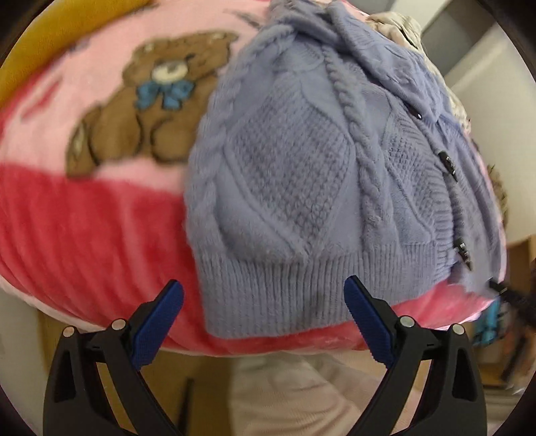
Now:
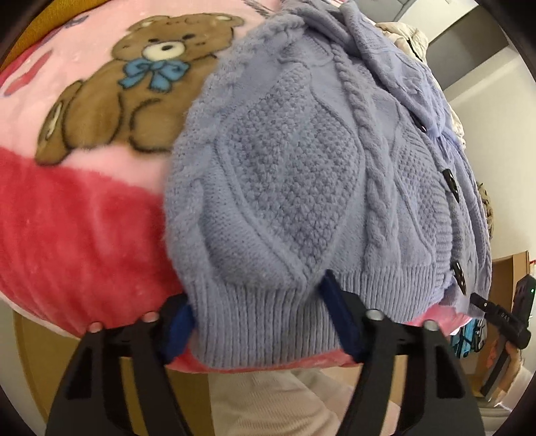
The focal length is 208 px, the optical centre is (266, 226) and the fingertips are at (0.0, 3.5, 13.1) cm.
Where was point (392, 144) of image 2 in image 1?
[382, 134]
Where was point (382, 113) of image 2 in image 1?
[373, 107]
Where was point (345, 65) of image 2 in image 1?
[335, 66]
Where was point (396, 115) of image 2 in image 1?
[388, 107]
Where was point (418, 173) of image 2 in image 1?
[411, 158]
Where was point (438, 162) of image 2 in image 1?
[434, 145]
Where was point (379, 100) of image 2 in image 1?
[369, 95]
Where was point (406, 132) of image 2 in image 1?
[399, 121]
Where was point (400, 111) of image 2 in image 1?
[391, 102]
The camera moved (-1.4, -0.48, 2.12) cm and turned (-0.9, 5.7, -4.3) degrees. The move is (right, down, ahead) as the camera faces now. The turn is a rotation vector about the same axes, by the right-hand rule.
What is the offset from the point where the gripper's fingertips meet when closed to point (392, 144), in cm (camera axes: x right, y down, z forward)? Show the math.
Match in image 1: (382, 134)
Lens distortion: too large to triangulate
Depth by eye ≈ 13.8 cm
Right of the camera ≈ 10.4 cm
Down from the camera ≈ -6.8 cm
From the fingertips = (right, down, depth) - fingertips = (10.4, -6.8, 13.8) - (0.0, 3.5, 13.1) = (10.4, -10.3, 0.7) cm
Between the fingers? no
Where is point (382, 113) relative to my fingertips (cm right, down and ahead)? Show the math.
Match in image 1: (373, 107)
Lens distortion: too large to triangulate
Depth by eye ≈ 14.8 cm
Right of the camera ≈ 10.7 cm
Down from the camera ≈ -10.4 cm
From the fingertips = (right, down, depth) - fingertips = (10.7, -10.4, 14.8) - (0.0, 3.5, 13.1) = (10.7, -13.9, 1.7) cm
Between the fingers? no
